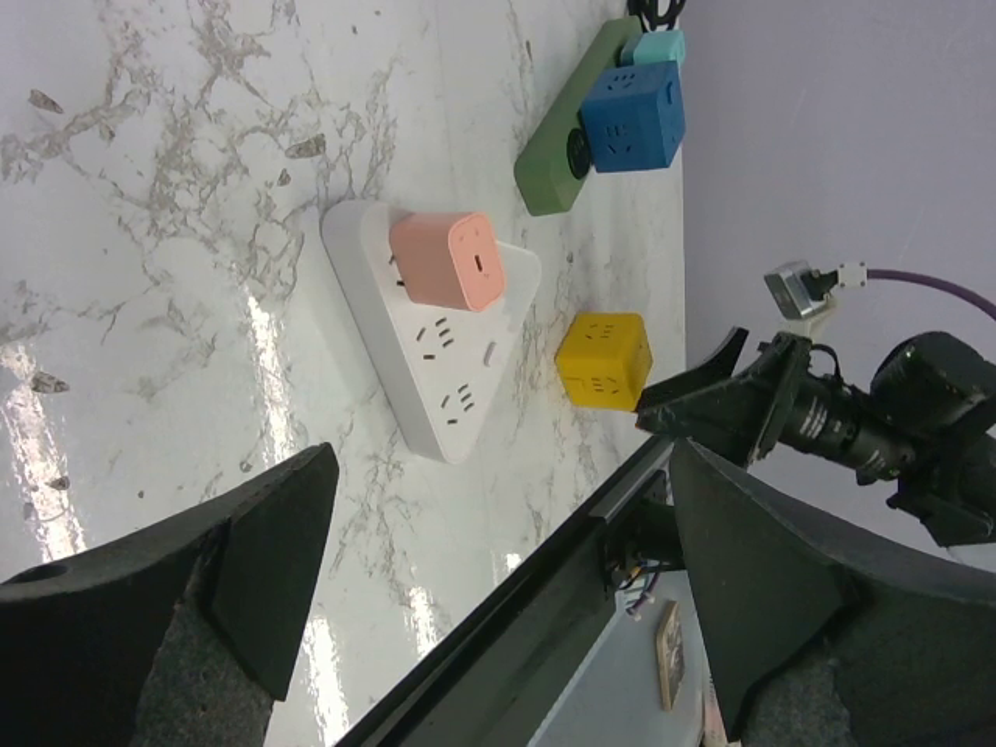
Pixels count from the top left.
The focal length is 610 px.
**Question:** Starting at the gripper's fingertips, how far do you go along each camera axis (x right, y up, z backward) to get to the small pink plug? Answer in centimeters as x, y, z.
**Answer:** -2.4, 7.0, -11.4

